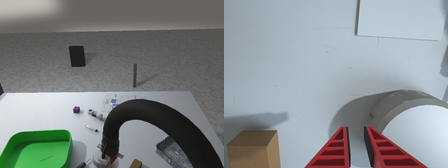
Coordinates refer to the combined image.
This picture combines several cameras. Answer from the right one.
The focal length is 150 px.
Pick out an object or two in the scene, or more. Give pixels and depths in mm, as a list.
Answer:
- can (414, 125): 126 mm
- box (254, 150): 139 mm

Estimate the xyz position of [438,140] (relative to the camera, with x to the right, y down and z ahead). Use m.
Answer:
(0.088, 0.048, 0.130)

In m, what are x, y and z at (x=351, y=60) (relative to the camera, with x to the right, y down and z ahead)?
(0.015, -0.022, 0.148)

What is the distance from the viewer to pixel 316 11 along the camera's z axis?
137 mm

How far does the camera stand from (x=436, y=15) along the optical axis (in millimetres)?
138

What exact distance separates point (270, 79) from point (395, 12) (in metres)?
0.134

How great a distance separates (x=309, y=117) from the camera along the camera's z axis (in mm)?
161

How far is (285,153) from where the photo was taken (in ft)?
0.560

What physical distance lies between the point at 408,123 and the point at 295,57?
0.116m

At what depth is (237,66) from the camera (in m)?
0.147

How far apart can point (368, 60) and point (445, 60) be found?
7.6 centimetres

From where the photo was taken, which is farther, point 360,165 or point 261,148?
point 360,165

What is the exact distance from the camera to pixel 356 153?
0.172m

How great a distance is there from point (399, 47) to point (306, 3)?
3.76 inches

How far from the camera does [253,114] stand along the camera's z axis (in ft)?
0.522

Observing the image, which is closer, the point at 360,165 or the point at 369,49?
the point at 369,49

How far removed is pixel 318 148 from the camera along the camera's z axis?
0.557 feet

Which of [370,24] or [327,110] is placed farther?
[327,110]
